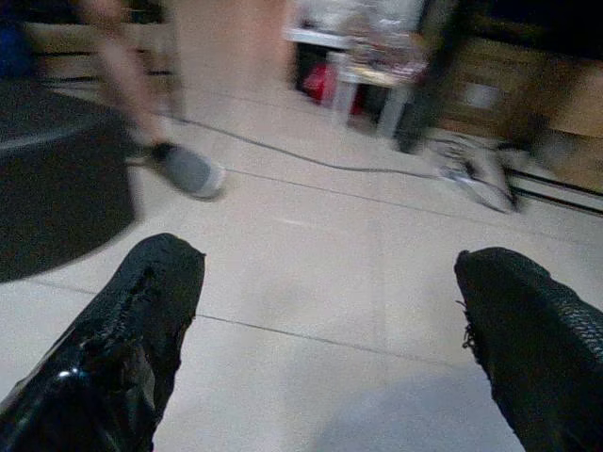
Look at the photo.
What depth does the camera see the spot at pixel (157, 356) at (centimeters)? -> 6.9
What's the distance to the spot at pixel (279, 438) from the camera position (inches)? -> 25.3
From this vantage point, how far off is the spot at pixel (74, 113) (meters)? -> 0.806
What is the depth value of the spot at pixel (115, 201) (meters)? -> 0.893
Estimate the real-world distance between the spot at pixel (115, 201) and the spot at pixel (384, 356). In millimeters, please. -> 699
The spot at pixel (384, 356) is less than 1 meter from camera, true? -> yes
